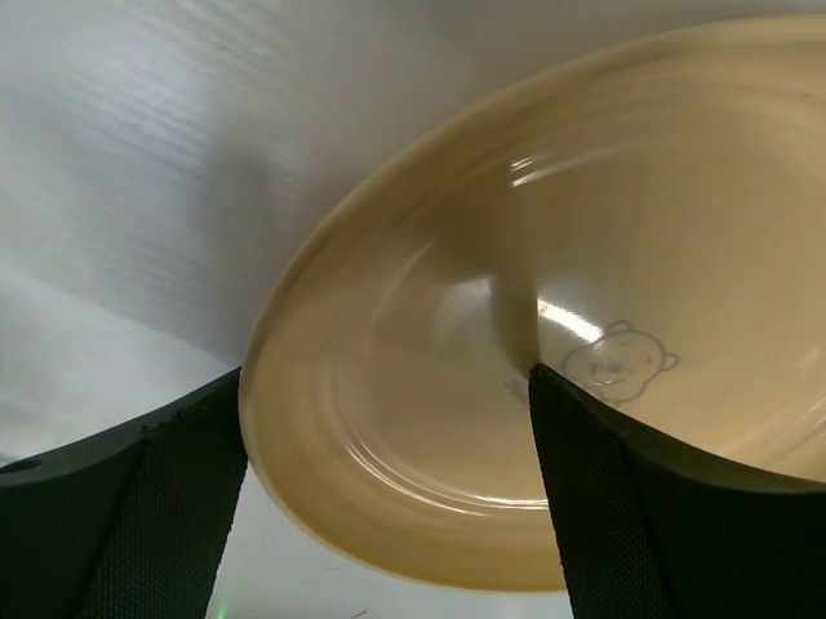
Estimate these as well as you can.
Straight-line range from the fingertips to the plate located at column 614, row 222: 3 inches.
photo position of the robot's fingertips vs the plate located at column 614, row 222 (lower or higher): Lower.
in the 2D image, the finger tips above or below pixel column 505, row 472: Above.
